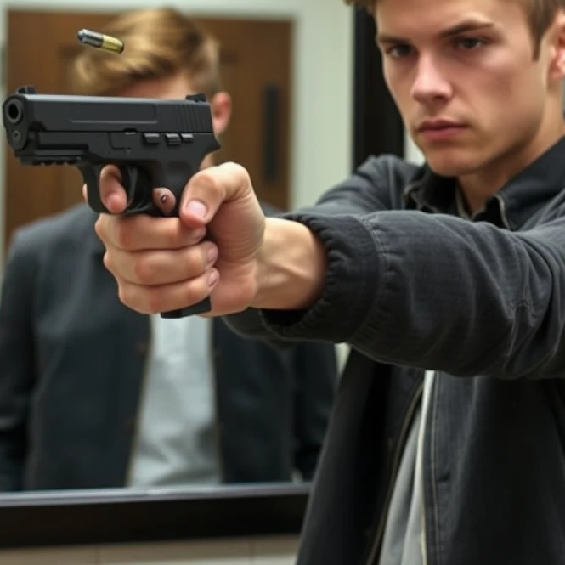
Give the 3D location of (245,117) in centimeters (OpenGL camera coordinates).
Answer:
(-5, 23, -151)

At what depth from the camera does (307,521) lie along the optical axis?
1.08m

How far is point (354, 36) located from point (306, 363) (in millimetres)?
428

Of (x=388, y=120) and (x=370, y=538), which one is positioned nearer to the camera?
(x=370, y=538)

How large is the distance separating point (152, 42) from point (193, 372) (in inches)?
17.1

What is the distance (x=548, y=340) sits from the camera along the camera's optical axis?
2.51 ft

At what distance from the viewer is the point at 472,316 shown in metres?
0.72

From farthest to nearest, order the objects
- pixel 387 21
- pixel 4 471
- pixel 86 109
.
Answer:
pixel 4 471
pixel 387 21
pixel 86 109

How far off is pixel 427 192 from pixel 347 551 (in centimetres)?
36

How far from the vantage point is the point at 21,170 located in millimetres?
1479

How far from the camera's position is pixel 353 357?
1096 millimetres

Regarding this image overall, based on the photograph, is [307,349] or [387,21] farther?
[307,349]

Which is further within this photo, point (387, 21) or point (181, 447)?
point (181, 447)

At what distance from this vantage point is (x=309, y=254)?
69 centimetres

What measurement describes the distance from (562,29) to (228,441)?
673mm

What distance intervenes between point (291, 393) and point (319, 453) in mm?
85

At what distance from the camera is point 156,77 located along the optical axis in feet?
4.51

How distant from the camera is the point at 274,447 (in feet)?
4.69

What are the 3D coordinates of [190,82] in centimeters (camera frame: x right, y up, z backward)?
(-12, 26, -141)

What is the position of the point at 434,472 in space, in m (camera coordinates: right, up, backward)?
(0.13, -0.16, -0.95)

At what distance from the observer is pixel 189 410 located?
1427 millimetres

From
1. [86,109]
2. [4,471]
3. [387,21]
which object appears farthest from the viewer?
[4,471]

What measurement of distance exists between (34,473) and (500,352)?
0.80m
